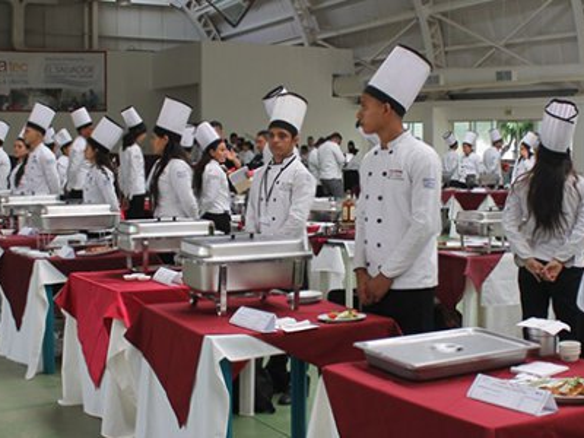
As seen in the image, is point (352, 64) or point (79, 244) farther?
point (352, 64)

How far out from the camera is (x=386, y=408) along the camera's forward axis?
2028 millimetres

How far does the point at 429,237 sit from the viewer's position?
3.13 meters

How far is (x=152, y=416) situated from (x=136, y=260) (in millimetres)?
1230

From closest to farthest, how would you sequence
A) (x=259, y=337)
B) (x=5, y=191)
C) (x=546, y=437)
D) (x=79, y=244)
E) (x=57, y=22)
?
(x=546, y=437) < (x=259, y=337) < (x=79, y=244) < (x=5, y=191) < (x=57, y=22)

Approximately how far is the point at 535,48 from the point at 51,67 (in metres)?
9.05

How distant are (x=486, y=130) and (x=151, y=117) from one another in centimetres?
659

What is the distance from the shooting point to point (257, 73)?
18379 mm

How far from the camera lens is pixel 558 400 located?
1958 millimetres

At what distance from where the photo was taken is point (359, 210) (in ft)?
10.9

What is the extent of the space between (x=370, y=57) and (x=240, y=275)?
1614 cm

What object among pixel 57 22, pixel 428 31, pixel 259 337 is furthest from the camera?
pixel 57 22

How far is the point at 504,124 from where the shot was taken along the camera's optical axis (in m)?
17.8

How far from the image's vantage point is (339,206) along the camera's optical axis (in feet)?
20.6

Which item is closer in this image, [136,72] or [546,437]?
[546,437]

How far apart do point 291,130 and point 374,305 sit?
3.95 feet

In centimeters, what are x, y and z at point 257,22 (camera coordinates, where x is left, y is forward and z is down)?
(69, 2029, -396)

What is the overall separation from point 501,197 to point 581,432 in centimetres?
1032

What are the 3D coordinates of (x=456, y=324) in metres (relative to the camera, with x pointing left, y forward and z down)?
(-0.80, 4.85, 0.52)

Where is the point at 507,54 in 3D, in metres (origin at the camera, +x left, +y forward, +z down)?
(-3.51, 16.22, -2.68)

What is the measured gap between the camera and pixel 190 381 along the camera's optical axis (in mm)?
2902

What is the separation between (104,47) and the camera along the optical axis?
67.0 feet

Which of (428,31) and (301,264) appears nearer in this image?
(301,264)
